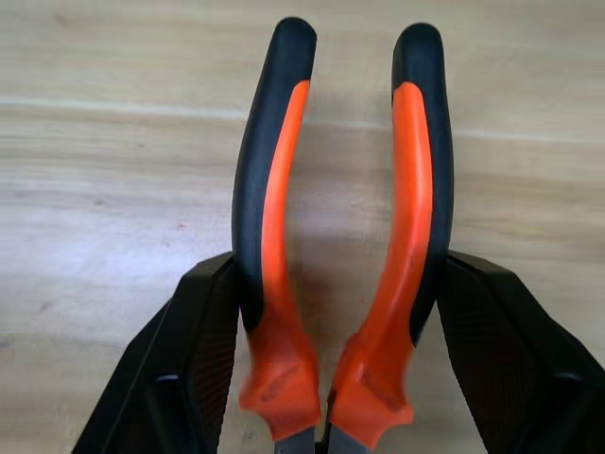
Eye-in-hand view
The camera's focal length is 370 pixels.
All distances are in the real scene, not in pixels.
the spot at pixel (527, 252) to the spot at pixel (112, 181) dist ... 14.8 cm.
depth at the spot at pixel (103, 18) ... 14.6 cm.
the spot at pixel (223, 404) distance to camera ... 7.9 cm.
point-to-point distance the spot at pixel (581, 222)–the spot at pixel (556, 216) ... 0.9 cm.
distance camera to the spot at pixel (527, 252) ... 12.9 cm.
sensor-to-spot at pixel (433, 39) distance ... 9.7 cm.
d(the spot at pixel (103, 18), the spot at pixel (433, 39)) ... 12.7 cm.
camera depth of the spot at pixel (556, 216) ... 13.2 cm.
